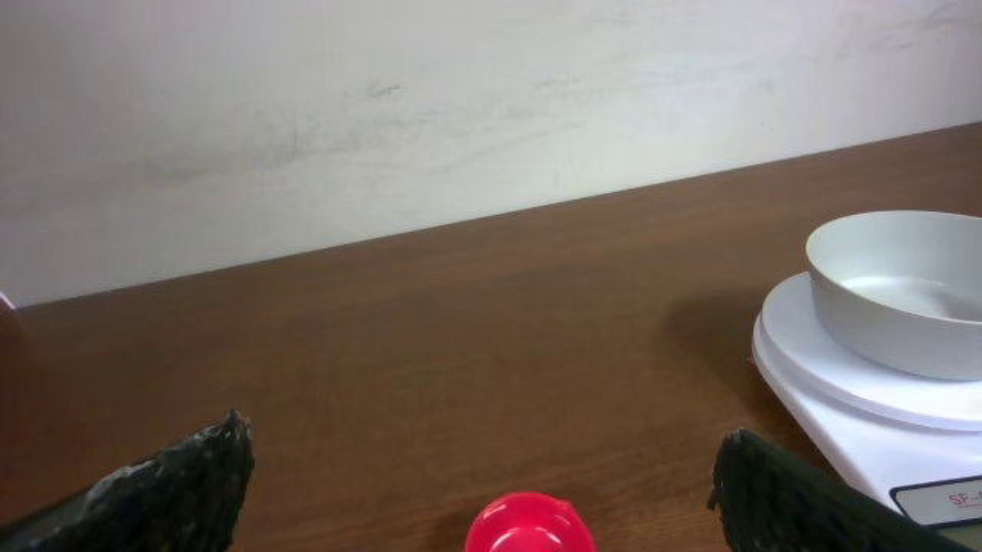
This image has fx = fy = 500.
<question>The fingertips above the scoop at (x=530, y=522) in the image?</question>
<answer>Yes</answer>
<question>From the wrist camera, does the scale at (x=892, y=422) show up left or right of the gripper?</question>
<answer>Right</answer>
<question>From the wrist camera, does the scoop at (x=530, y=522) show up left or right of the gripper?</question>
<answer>Right</answer>
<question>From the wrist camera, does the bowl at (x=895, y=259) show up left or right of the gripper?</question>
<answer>Right</answer>
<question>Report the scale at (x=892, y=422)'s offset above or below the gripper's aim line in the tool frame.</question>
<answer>Down: 106mm</answer>
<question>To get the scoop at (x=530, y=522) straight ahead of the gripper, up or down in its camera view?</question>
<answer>Down</answer>
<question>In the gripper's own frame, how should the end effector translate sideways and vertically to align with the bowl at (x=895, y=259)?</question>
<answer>Right: 259mm, down: 57mm</answer>
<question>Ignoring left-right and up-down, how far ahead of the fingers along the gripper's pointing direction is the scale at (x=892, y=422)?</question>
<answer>125mm</answer>
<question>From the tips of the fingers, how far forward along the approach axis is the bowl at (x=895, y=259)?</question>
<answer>219mm</answer>
